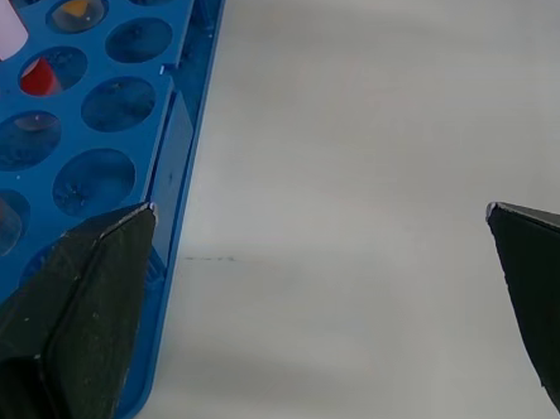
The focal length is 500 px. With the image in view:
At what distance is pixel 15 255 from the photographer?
15.2cm

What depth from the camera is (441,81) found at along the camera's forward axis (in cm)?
23.6

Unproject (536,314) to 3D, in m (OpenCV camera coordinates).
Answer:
(0.044, 0.018, 0.086)

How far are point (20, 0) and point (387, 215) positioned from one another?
0.197m

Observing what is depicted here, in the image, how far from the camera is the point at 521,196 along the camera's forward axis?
7.90 inches

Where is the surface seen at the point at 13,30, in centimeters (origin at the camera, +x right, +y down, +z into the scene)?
(-10.6, -7.1, 19.5)

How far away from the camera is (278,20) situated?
0.269 metres

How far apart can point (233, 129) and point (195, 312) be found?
0.089 metres

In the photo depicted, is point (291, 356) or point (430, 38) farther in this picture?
point (430, 38)

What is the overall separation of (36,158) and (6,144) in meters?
0.011

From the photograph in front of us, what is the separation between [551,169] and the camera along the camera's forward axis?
20.7 cm

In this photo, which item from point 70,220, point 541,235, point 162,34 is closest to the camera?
point 541,235

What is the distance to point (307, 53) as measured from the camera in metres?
0.254

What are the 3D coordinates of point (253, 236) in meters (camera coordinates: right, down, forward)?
(-0.011, 0.011, 0.201)

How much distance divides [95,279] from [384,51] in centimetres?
21.5

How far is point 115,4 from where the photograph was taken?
0.212 m

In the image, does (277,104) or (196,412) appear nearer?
(196,412)

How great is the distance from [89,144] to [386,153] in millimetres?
121

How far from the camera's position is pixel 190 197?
0.215 metres

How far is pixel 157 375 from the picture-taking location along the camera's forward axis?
17.5 centimetres

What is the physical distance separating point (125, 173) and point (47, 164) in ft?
0.085

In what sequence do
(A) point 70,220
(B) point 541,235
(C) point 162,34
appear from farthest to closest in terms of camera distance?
(C) point 162,34, (A) point 70,220, (B) point 541,235

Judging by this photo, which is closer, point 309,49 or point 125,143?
point 125,143
